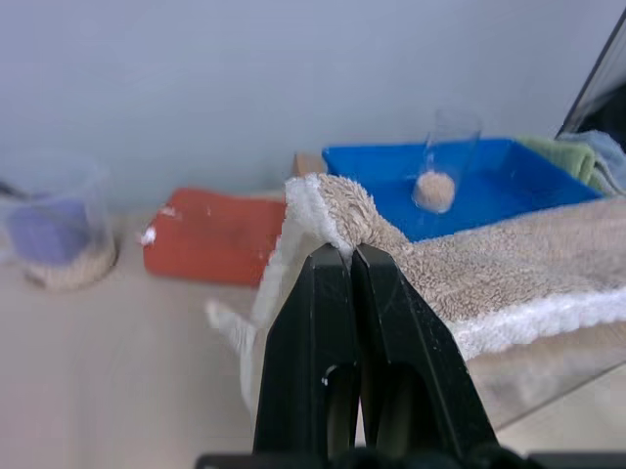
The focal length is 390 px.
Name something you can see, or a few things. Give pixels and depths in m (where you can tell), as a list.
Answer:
- blue tray [469, 180]
- cloth [411, 264]: 0.117 m
- beaker [59, 230]
- red block [210, 234]

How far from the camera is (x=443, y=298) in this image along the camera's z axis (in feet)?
0.35

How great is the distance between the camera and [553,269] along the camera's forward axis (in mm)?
132

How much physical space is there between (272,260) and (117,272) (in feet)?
1.07

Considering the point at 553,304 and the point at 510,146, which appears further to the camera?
the point at 510,146

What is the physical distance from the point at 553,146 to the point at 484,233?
560 mm

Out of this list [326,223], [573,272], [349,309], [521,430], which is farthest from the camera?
[521,430]

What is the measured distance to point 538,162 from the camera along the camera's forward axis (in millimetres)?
603

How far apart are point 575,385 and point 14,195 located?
535mm

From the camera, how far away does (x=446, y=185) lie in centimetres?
52.0

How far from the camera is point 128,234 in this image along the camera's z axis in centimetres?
45.7

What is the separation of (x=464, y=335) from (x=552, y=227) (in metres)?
0.08

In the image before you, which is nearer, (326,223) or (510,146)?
(326,223)

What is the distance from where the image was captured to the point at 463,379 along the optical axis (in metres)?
0.06

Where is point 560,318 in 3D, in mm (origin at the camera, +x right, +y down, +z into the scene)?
(78, 25, 119)

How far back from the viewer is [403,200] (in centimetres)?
55.3

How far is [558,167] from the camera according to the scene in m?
0.58

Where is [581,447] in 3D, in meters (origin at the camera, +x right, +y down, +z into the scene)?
(0.215, 0.169, 0.305)
